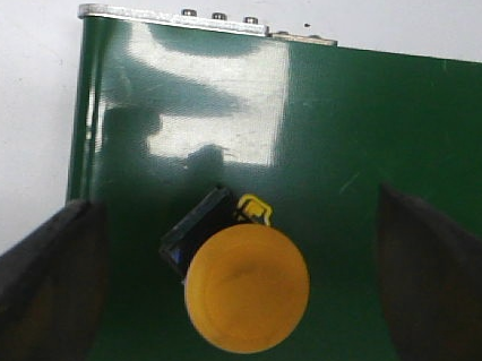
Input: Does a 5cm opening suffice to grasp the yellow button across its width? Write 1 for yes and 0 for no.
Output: 1
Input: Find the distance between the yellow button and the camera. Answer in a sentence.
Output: By my estimate, the yellow button is 16.4cm from the camera.
